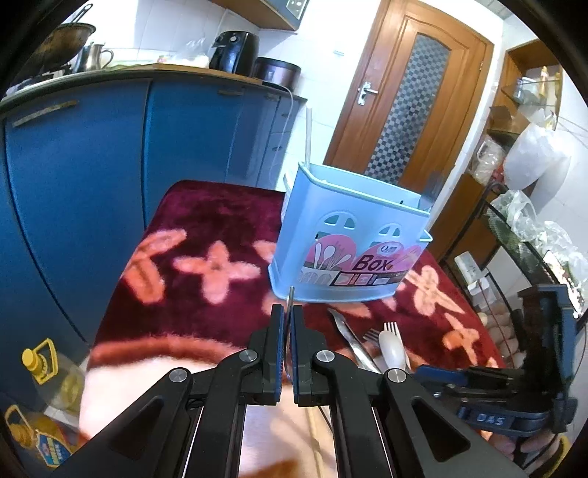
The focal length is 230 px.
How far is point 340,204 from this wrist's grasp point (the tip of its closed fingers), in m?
0.10

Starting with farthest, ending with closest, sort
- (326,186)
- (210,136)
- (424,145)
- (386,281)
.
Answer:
1. (424,145)
2. (210,136)
3. (386,281)
4. (326,186)

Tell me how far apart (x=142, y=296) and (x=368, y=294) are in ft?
0.89

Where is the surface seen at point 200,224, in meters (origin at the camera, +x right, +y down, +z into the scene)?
(-0.133, -0.041, 0.320)

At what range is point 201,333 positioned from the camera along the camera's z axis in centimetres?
18.4

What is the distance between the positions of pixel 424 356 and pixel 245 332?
0.704 feet

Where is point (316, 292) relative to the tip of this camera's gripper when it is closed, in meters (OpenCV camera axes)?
(0.031, 0.013, 0.126)

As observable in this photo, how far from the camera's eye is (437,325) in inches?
10.78

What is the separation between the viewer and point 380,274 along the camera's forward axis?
263mm

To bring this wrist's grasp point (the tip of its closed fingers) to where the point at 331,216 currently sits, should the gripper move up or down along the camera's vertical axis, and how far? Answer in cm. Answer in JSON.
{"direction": "up", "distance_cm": 6.5}

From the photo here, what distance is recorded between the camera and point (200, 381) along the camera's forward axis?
0.07 meters

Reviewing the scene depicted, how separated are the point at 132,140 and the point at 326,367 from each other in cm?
62.4

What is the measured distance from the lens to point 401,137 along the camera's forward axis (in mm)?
1254

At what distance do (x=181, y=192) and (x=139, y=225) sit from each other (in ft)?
1.12

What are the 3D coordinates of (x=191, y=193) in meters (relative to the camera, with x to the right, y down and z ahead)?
(-0.180, -0.105, 0.380)

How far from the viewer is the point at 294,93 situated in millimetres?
1330

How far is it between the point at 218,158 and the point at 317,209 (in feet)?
2.64

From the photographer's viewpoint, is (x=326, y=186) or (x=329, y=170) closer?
(x=326, y=186)

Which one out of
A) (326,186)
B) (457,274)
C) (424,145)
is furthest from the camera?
(424,145)

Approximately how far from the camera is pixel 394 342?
0.21 metres

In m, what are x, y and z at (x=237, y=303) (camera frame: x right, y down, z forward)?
(-0.055, 0.055, 0.229)

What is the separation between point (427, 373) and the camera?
16.4cm

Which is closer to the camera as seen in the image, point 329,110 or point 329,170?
point 329,170

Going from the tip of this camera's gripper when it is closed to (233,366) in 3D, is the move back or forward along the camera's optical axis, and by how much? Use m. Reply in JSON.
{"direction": "back", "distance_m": 0.057}

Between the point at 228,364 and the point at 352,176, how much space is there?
0.23 metres

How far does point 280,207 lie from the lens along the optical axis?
42.6 cm

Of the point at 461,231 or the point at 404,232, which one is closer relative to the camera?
the point at 404,232
